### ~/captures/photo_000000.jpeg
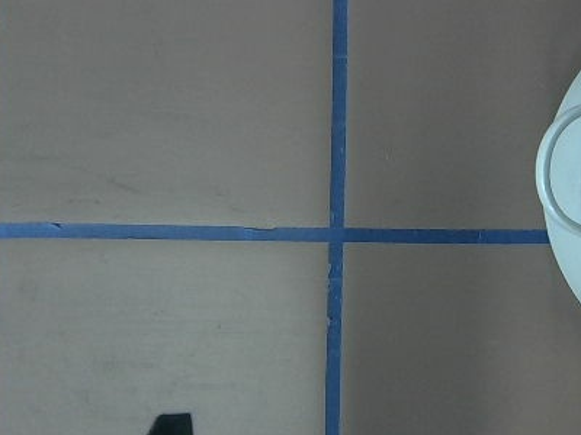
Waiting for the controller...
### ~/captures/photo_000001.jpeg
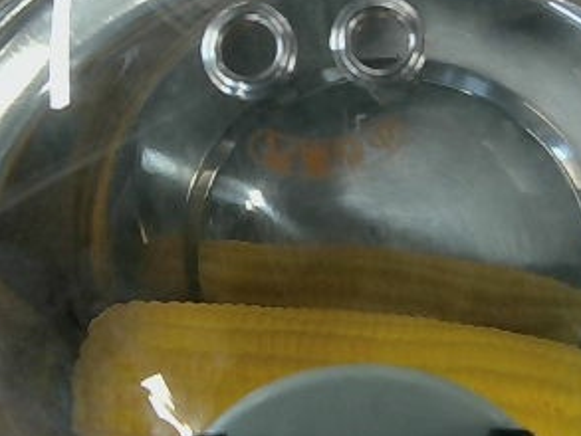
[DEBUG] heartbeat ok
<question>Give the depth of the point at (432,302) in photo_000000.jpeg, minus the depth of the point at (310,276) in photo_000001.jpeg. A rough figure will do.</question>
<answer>164mm</answer>
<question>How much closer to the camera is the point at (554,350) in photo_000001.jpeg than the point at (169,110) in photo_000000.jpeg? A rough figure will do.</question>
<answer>197mm</answer>
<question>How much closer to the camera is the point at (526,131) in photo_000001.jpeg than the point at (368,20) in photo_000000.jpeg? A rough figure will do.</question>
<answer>185mm</answer>
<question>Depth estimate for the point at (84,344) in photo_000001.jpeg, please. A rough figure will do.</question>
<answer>265mm</answer>
